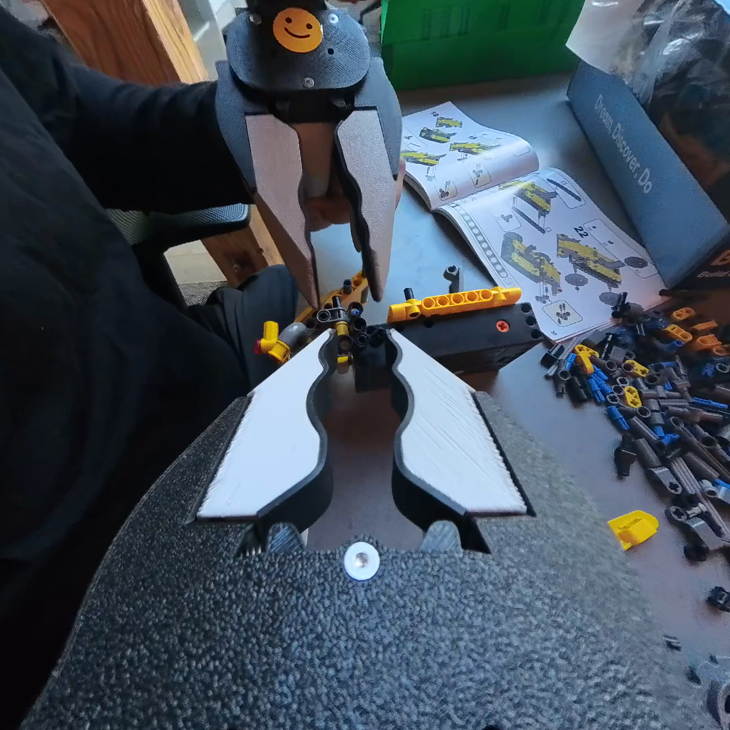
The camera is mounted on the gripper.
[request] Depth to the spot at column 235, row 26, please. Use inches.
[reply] 6.1
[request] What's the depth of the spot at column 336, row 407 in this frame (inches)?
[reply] 8.6
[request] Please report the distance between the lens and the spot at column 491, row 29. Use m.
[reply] 0.378
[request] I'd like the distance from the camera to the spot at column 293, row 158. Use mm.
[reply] 157
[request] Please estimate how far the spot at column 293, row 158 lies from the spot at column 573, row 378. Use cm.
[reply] 21.5
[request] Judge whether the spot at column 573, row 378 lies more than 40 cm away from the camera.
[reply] no
